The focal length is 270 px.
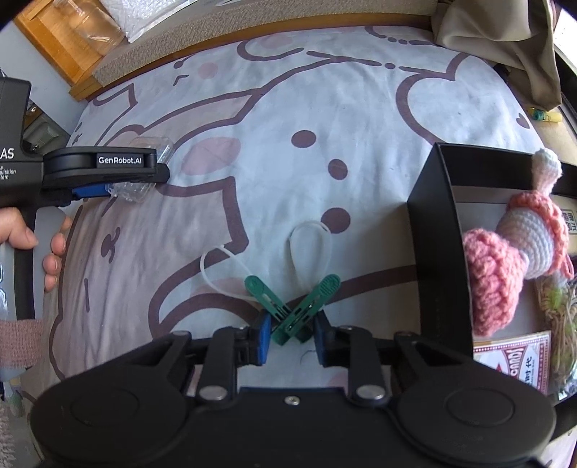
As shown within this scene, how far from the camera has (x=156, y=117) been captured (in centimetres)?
27.2

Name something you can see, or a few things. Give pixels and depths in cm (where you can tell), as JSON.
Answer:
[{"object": "card pack", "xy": [519, 360]}, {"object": "clear case", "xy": [139, 190]}, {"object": "open black box", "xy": [432, 230], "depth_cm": 13.7}, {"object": "pink crocheted doll", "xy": [505, 266], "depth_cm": 9.6}]

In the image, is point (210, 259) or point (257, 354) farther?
point (210, 259)

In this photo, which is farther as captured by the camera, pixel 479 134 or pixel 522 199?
pixel 479 134

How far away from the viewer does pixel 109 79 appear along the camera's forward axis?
1.017 feet

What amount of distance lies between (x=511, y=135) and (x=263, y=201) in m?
0.258

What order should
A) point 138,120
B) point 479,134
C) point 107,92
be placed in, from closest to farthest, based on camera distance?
1. point 479,134
2. point 138,120
3. point 107,92

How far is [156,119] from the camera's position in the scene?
27.0 centimetres

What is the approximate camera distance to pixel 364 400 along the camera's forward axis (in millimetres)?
52

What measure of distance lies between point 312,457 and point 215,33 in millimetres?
435

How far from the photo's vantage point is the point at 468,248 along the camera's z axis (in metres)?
0.106

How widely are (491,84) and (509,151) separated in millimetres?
209

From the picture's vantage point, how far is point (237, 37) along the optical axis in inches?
11.47

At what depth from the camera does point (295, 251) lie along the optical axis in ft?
0.613

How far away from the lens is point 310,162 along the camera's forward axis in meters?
0.207

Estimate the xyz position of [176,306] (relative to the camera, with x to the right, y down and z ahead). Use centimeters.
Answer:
(-9.0, 4.4, 19.0)

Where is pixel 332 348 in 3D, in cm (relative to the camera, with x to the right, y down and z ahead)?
(1.4, 3.6, 9.2)
